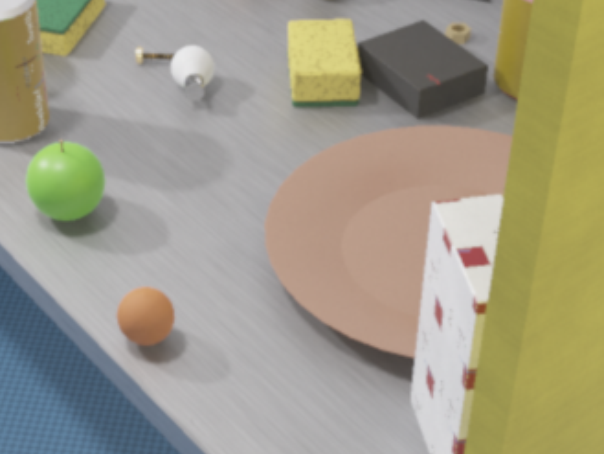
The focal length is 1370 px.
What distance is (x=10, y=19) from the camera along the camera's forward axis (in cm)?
104.7

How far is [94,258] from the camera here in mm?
1009

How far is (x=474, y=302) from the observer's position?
29.09 inches

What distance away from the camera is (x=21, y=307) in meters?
2.091

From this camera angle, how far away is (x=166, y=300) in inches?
36.39

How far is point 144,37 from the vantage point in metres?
1.250

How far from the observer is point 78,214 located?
1023 mm

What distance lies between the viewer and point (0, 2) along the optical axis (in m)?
1.055

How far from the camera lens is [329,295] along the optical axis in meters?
0.964
